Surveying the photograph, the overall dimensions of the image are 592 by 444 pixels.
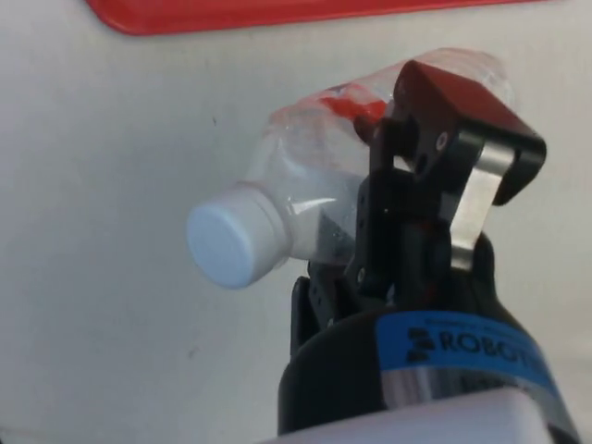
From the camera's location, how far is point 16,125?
1.379 ft

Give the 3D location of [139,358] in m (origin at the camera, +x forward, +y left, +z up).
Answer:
(0.561, 0.157, -0.126)

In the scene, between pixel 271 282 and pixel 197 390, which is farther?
pixel 197 390

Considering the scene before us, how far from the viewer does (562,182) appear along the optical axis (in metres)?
0.486

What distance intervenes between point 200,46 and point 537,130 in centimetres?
27.3

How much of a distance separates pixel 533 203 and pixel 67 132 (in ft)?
1.275

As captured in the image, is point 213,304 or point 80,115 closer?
point 80,115

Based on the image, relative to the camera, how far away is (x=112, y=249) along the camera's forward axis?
0.488 metres

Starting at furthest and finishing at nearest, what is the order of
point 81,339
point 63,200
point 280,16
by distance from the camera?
point 81,339
point 63,200
point 280,16

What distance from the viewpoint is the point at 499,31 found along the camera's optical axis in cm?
41.1

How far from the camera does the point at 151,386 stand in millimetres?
583

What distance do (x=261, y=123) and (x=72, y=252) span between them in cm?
20.1

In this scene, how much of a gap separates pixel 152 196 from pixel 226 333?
16.4 cm

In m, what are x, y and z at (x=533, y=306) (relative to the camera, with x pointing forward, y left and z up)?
(0.562, -0.233, -0.074)

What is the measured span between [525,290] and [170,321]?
34.4cm

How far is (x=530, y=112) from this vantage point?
0.448 m

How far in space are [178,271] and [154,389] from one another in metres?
0.158

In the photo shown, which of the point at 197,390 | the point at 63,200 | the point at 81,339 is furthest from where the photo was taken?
the point at 197,390

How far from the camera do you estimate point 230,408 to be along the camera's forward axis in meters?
0.611

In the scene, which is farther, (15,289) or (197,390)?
(197,390)

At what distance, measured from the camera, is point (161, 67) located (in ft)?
1.331

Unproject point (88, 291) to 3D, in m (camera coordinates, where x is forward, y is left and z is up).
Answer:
(0.511, 0.189, -0.054)

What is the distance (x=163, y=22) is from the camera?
38.0cm
